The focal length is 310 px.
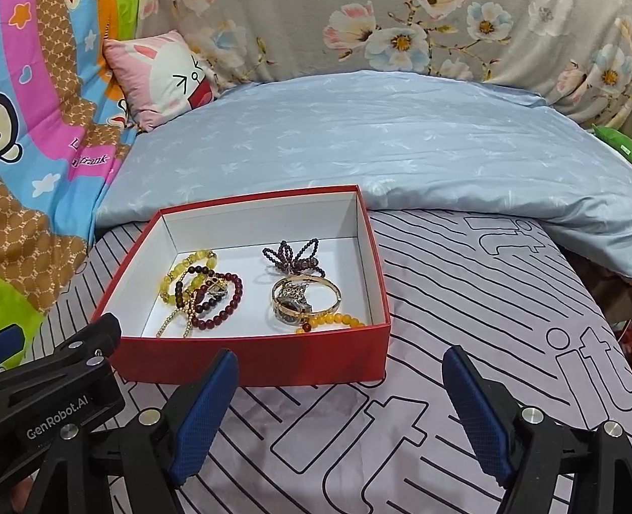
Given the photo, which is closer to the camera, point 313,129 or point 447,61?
point 313,129

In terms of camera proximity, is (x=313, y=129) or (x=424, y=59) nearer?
(x=313, y=129)

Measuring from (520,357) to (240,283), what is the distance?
0.870 ft

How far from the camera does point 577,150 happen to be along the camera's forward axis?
1.741ft

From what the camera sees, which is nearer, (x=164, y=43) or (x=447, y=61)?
(x=164, y=43)

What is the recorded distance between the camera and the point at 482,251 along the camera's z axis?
0.310 meters

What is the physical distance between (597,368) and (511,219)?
0.240 m

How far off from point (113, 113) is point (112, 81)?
164mm

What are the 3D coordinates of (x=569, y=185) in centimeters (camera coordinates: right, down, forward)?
(40.3, -12.3, 37.1)

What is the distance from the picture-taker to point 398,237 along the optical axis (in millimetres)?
340

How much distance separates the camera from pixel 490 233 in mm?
335

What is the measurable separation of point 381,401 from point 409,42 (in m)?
1.084

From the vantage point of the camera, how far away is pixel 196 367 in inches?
7.97

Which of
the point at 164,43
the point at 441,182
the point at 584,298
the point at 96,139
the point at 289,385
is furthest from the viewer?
the point at 164,43

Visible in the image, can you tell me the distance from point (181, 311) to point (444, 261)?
10.62 inches

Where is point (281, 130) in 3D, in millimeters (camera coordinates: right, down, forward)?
(-72, -252, 585)

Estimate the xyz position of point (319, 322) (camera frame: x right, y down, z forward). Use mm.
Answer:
(3, 55, 259)

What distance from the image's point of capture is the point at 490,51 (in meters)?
0.785

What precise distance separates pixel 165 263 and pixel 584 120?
51.26 inches

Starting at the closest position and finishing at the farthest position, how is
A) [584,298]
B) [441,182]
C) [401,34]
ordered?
[584,298], [441,182], [401,34]

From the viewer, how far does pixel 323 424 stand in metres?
0.193

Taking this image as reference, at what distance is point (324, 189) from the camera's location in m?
0.317

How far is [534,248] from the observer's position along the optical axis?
309mm
